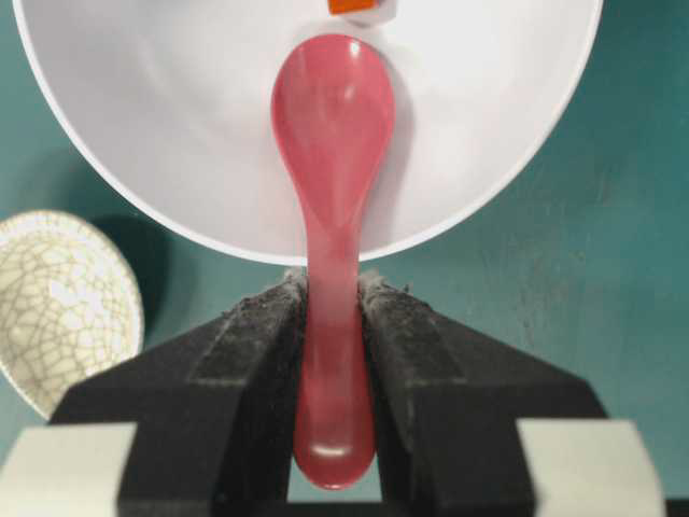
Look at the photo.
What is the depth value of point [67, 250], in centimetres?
~25.8 cm.
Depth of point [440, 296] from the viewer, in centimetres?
~27.3 cm.
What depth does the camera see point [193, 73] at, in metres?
~0.231 m.
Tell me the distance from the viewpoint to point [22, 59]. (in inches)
~10.1 in.
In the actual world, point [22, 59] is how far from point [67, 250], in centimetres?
~7.2 cm.
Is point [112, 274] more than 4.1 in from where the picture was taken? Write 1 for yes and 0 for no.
1
